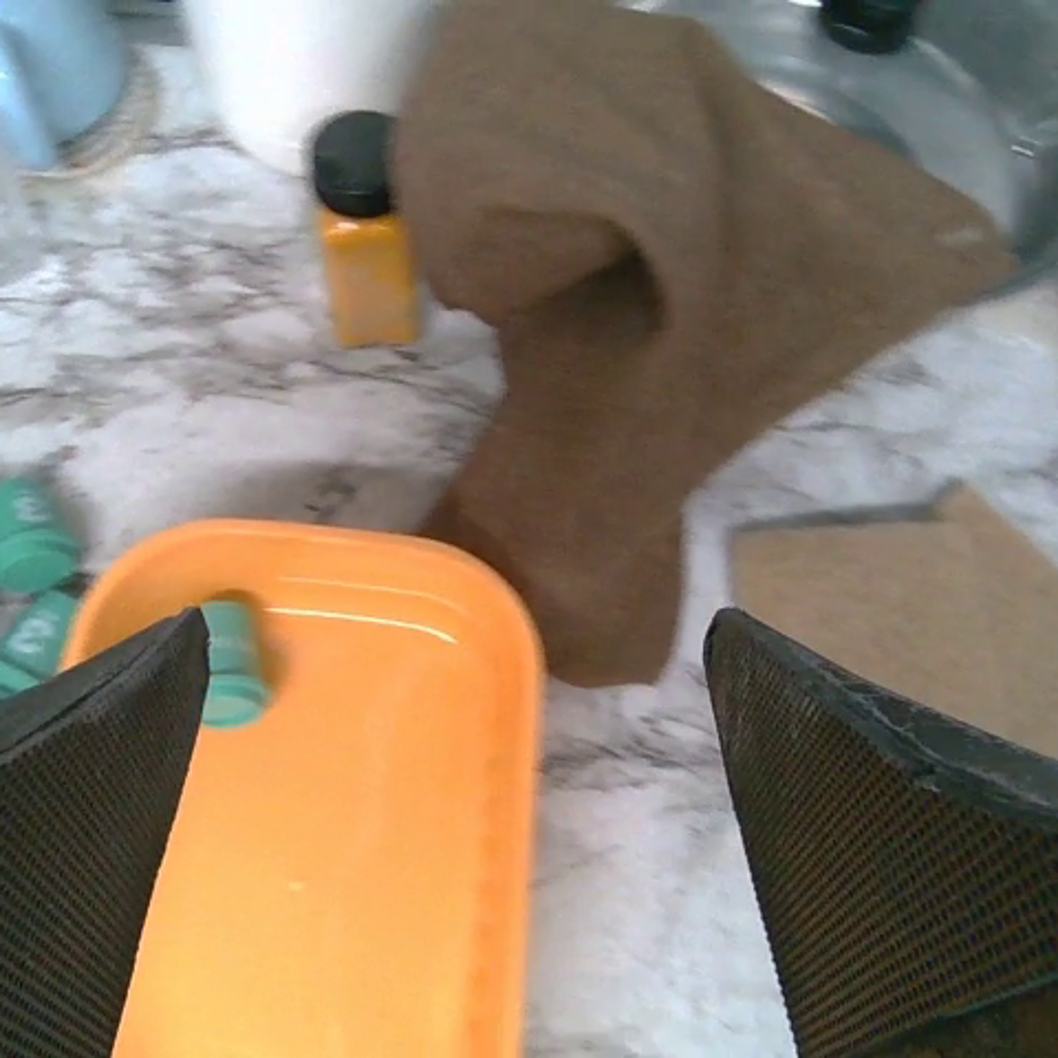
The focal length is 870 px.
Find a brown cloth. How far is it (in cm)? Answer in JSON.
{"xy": [664, 289], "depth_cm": 25.9}
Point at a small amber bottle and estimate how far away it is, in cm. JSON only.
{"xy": [366, 263], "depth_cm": 35.5}
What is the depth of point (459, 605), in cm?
33.7
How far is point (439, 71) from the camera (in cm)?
29.6
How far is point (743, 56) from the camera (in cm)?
37.8
